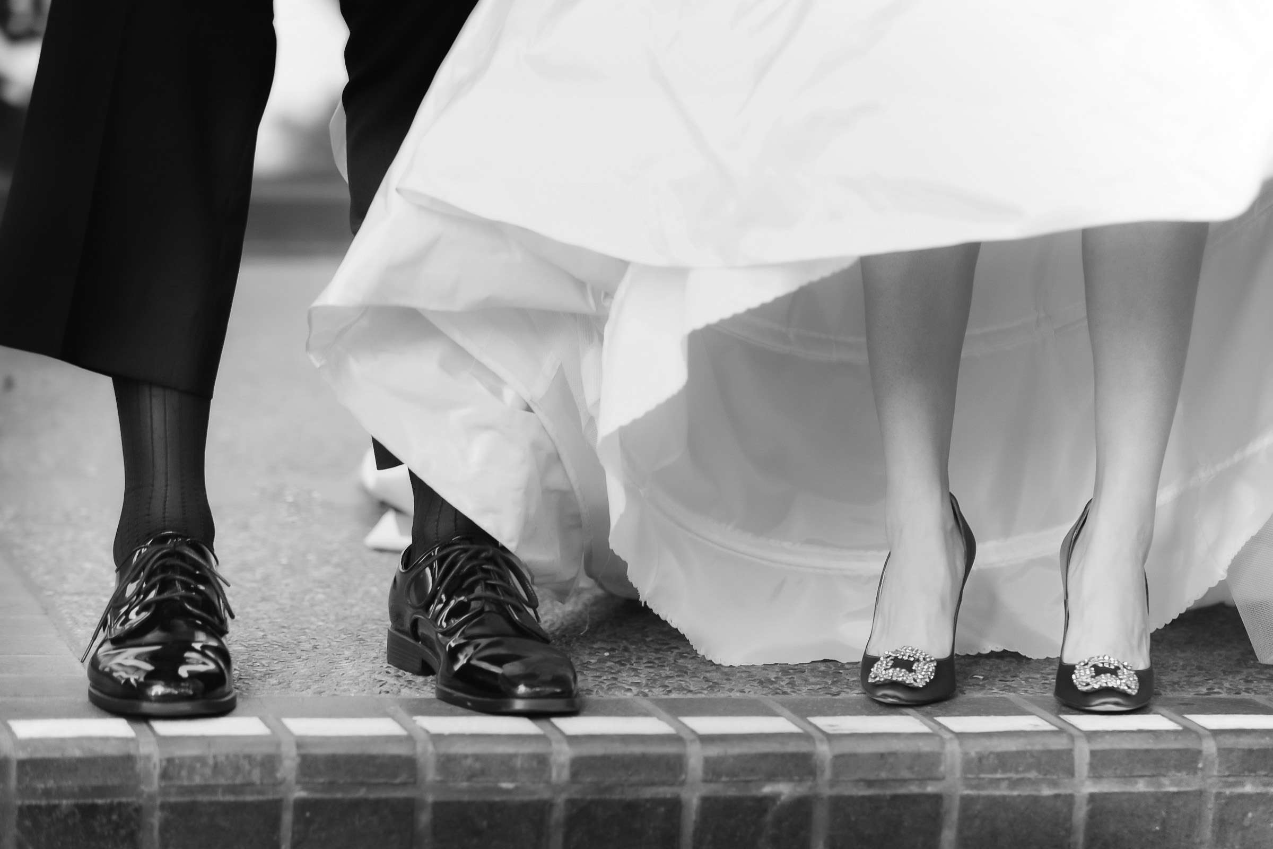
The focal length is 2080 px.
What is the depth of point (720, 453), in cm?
178.2
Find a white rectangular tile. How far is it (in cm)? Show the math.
Location: (478, 726)
Edges: (415, 723), (542, 729)
Apparent span = sqrt((542 - 415)^2 + (729 - 723)^2) = 127 px
Actual span: about 8.9 cm
Distance from the camera = focal length * actual span / apparent span = 2080 * 8.9 / 127 = 145.8 cm
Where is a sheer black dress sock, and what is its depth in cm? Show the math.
Location: (162, 465)
Edges: (159, 386), (163, 530)
Apparent span = sqrt((163 - 159)^2 + (530 - 386)^2) = 144 px
Actual span: about 10.9 cm
Distance from the camera = focal length * actual span / apparent span = 2080 * 10.9 / 144 = 157.4 cm
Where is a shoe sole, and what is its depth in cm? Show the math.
Location: (428, 667)
Edges: (385, 649), (573, 713)
Apparent span = sqrt((573 - 385)^2 + (713 - 649)^2) = 199 px
Actual span: about 15.3 cm
Distance from the camera = focal length * actual span / apparent span = 2080 * 15.3 / 199 = 159.9 cm
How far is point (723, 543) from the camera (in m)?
1.765
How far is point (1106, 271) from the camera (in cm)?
156.4
